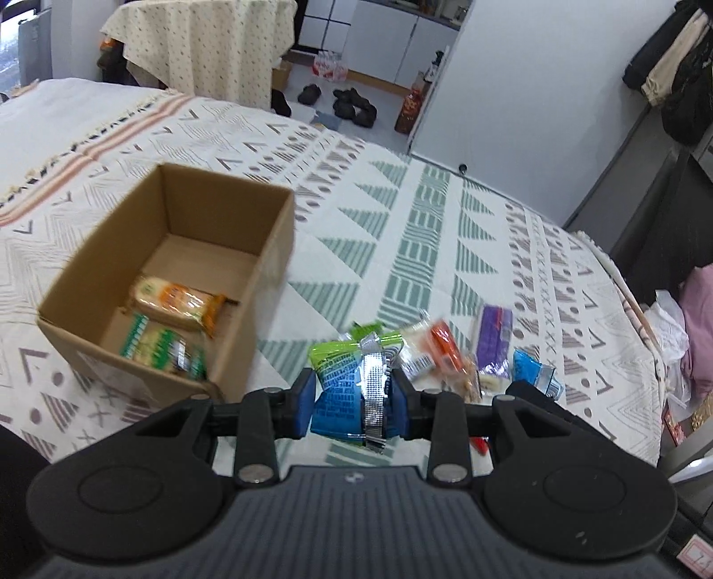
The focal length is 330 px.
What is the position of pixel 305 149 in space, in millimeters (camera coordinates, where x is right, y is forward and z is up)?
(-85, 553, 266)

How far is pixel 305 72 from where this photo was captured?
2.140 m

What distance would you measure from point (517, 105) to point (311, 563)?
1.620 metres

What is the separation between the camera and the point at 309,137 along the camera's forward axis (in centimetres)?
58.2

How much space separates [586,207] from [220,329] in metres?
1.746

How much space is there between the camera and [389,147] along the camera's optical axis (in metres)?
1.615

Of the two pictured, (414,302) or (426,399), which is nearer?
(426,399)

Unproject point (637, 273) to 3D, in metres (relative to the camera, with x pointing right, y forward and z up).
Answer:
(0.623, 0.527, 0.052)

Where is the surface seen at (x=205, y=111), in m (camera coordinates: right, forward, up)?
(-0.313, 0.570, 0.391)

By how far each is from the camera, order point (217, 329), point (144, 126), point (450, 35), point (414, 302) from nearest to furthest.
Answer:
point (217, 329) → point (414, 302) → point (144, 126) → point (450, 35)

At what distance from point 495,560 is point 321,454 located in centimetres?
23.4

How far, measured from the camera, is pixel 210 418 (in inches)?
3.31

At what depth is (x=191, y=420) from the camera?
0.253 feet

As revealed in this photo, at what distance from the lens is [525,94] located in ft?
3.652

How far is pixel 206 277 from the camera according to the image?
31.4 cm

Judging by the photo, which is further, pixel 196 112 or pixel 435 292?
pixel 196 112

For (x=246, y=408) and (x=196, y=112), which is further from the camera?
(x=196, y=112)

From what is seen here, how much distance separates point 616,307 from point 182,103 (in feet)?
3.168

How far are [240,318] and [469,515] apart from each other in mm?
173

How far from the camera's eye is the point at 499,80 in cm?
111.6

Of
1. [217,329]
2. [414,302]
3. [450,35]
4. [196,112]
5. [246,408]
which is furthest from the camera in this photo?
[450,35]

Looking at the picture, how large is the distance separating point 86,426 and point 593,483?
32.7cm

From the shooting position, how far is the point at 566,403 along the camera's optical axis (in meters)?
0.341
